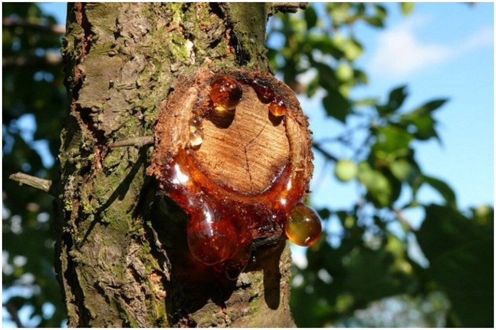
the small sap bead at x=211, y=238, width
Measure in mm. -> Best guess: 17 mm.
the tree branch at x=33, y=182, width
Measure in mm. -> Best guess: 4 mm.
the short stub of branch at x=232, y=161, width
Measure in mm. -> Best guess: 58 mm.
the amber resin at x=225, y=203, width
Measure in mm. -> Best guess: 48 mm.
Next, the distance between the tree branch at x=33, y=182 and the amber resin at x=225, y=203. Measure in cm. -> Close to 8.7 cm.
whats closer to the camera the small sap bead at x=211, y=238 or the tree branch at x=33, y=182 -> The small sap bead, by the look of it.
